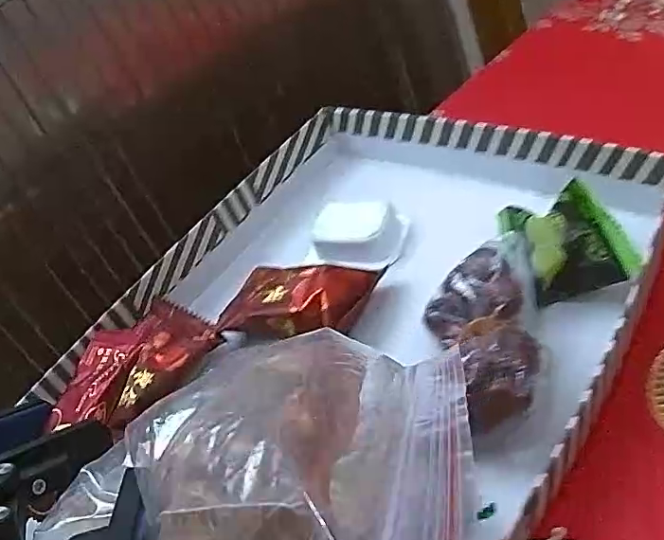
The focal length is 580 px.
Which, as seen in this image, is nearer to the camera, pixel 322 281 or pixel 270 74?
pixel 322 281

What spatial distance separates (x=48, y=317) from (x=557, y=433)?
42.3cm

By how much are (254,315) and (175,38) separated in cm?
32.1

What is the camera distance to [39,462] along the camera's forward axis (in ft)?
0.507

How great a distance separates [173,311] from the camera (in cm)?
28.9

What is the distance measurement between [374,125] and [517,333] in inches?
7.60

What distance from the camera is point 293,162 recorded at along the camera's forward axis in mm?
356

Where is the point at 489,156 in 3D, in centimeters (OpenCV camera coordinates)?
(8.6, -6.1, 30.5)

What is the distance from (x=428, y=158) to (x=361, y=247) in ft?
0.262

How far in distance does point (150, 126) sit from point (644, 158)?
394 millimetres

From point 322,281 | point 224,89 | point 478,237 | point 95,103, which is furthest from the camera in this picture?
point 224,89

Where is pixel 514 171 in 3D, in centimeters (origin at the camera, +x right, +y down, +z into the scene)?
(9.8, -5.3, 29.9)

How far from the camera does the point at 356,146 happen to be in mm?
367

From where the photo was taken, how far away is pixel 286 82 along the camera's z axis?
22.42 inches

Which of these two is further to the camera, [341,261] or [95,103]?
[95,103]

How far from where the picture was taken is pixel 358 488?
10.1 centimetres

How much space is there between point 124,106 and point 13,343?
227 mm

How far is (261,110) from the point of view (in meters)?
0.558

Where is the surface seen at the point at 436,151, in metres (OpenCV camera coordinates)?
(0.061, -0.068, 0.327)

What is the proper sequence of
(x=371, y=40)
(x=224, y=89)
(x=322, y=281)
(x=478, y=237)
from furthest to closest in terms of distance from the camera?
(x=371, y=40), (x=224, y=89), (x=478, y=237), (x=322, y=281)

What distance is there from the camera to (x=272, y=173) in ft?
1.132

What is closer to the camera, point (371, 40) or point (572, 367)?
point (572, 367)

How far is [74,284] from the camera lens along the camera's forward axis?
18.63 inches
